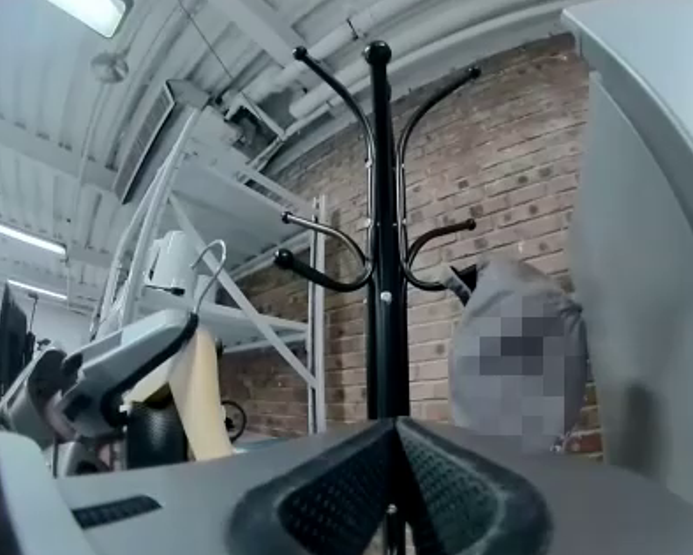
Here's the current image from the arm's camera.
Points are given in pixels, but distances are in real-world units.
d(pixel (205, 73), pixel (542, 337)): 212 cm.
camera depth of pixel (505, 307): 19 cm.
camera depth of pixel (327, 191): 134 cm.
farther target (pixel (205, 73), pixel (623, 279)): Pixel (205, 73).
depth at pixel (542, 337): 17 cm.
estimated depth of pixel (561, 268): 58 cm.
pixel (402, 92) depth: 121 cm.
